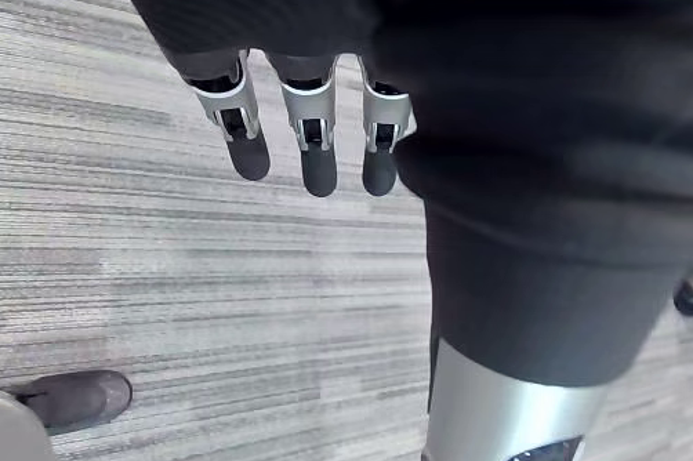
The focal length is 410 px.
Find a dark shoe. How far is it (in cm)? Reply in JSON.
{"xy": [80, 399], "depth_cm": 46.9}
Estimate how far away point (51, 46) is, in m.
0.503
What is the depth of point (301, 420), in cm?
60.1
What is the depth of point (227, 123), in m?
0.149
